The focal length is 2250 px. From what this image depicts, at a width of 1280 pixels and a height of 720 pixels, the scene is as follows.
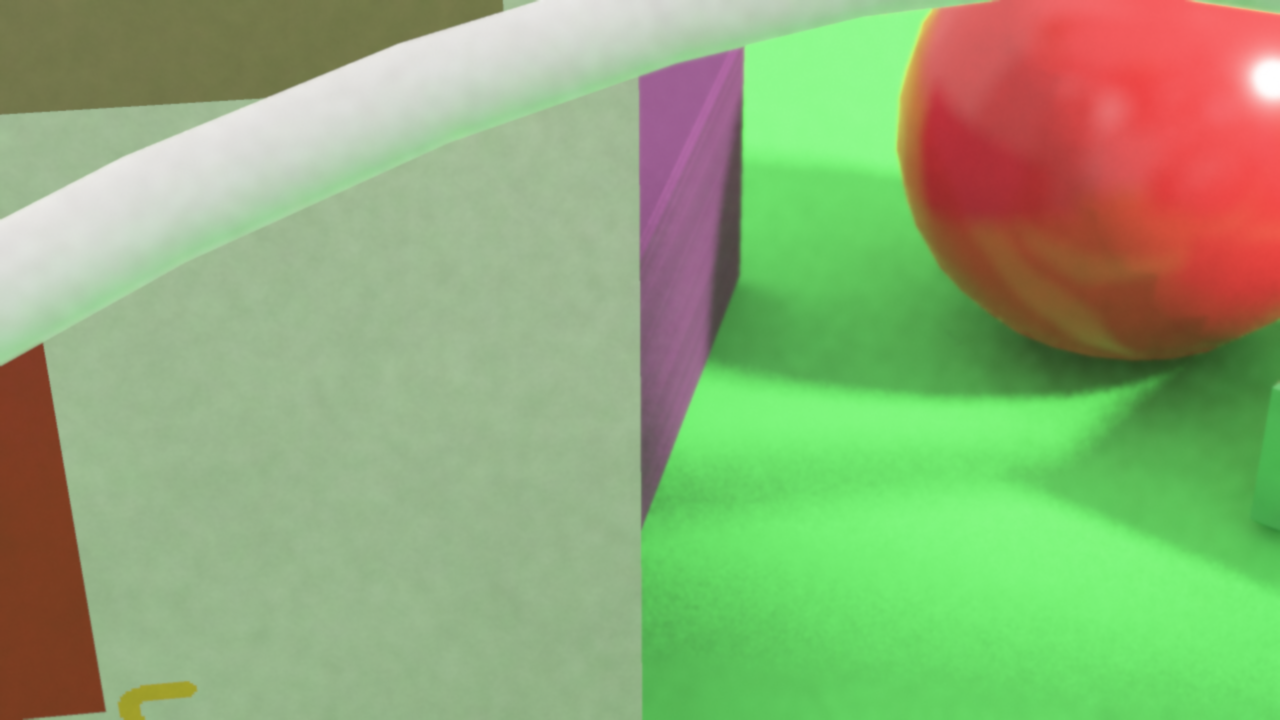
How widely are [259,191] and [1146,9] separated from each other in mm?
228

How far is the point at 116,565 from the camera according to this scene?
253mm

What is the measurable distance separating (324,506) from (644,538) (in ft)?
0.343

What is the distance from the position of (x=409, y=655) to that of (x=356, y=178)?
0.383ft

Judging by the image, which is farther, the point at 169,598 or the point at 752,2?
the point at 169,598

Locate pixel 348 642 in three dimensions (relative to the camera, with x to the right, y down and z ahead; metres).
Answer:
(-0.034, 0.033, 0.263)

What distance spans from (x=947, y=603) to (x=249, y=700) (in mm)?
116

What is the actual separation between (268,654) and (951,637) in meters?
0.111

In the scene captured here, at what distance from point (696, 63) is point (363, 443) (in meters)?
0.149

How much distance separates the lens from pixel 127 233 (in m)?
0.146

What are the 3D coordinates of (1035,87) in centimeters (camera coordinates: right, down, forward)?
(6.2, -4.3, 35.3)

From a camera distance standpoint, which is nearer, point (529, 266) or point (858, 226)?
point (529, 266)

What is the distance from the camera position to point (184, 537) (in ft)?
0.828

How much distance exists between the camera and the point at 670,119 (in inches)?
14.23

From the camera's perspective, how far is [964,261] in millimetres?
374

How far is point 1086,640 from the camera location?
0.329 meters

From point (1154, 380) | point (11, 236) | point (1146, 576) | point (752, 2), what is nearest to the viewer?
point (11, 236)

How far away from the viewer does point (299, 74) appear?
0.738ft

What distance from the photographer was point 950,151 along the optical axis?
366 millimetres

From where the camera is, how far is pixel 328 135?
0.511 feet

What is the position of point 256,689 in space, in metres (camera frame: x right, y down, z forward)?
(-0.045, 0.039, 0.265)

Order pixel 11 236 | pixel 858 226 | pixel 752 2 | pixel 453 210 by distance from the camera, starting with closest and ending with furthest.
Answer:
pixel 11 236 < pixel 752 2 < pixel 453 210 < pixel 858 226
